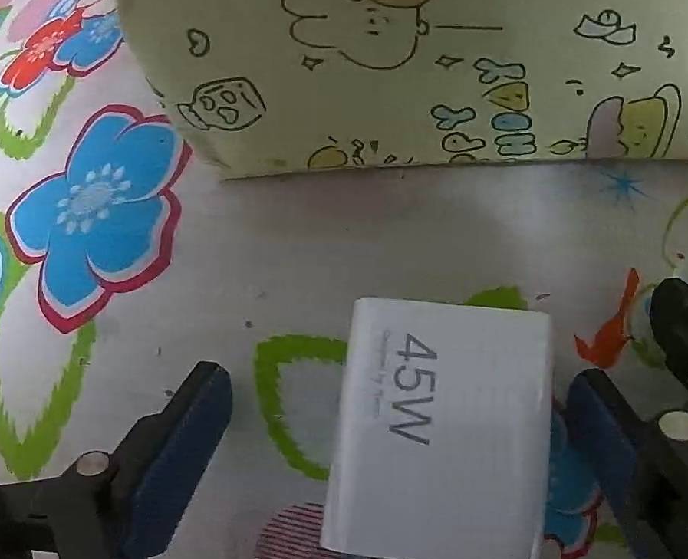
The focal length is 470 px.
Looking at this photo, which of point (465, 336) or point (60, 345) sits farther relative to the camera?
point (60, 345)

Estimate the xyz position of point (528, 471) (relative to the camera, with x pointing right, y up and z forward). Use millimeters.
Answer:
(36, -40, 85)

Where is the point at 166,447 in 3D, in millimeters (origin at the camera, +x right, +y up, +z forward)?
(-34, -32, 81)

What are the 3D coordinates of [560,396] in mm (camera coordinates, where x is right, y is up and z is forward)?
(56, -32, 112)

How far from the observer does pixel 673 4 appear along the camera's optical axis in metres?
0.071

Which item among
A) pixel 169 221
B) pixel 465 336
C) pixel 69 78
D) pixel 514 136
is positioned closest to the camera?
pixel 465 336

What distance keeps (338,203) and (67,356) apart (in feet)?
0.337

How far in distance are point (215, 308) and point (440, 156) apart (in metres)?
0.079

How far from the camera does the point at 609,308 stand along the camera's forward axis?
0.389 feet

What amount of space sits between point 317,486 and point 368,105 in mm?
97

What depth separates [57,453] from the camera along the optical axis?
0.123 metres

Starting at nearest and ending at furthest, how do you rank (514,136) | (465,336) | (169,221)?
(465,336) < (514,136) < (169,221)

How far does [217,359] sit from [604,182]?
5.16 inches

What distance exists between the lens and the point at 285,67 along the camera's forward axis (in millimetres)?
100

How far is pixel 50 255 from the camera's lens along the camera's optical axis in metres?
0.151

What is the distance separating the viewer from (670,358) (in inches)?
3.59

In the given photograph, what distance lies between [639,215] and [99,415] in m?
0.180

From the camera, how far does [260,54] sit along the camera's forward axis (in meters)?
0.095

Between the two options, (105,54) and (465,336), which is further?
(105,54)

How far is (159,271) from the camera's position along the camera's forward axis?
14.2 cm

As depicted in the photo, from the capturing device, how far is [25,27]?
0.758 ft

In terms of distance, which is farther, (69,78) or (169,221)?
(69,78)

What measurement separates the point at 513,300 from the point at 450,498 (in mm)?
60
